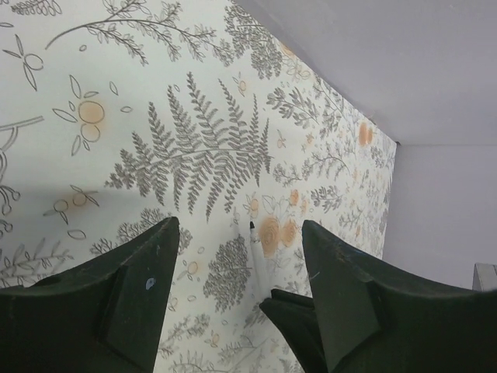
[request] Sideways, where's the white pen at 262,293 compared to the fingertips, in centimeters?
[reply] right: 1.9
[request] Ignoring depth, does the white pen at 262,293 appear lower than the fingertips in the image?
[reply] yes
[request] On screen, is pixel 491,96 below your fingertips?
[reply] no
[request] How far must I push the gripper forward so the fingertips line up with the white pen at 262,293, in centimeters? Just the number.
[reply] 1.9
